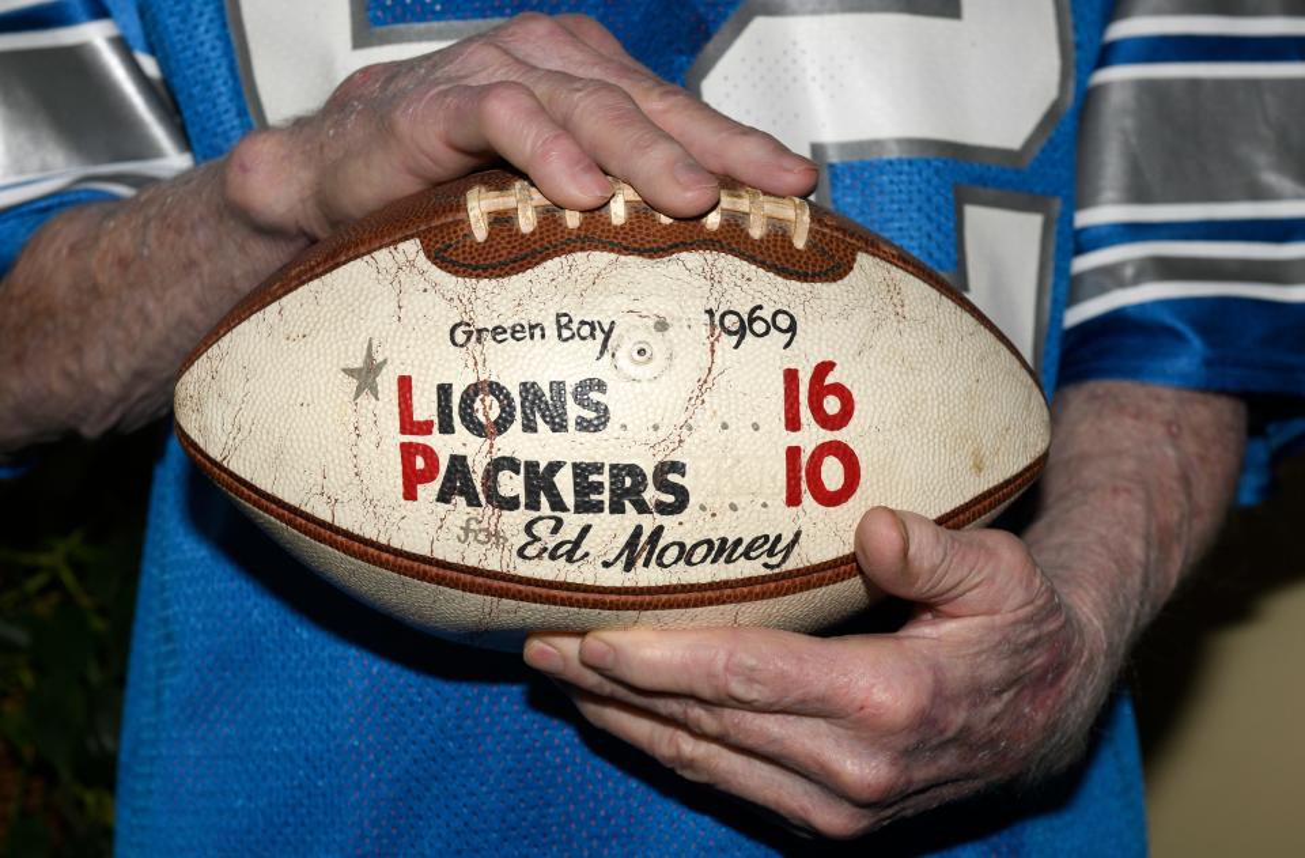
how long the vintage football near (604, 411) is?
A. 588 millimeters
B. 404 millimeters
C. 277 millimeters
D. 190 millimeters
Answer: C
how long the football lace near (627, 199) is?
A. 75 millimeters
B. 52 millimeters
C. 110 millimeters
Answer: C
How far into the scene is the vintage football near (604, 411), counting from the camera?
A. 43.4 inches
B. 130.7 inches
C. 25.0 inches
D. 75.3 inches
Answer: C
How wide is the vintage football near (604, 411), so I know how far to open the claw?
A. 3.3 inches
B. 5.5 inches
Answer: B
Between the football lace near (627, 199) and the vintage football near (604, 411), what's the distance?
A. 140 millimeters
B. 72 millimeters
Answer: B
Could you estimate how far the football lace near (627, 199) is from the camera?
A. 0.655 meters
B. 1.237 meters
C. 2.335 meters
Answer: A
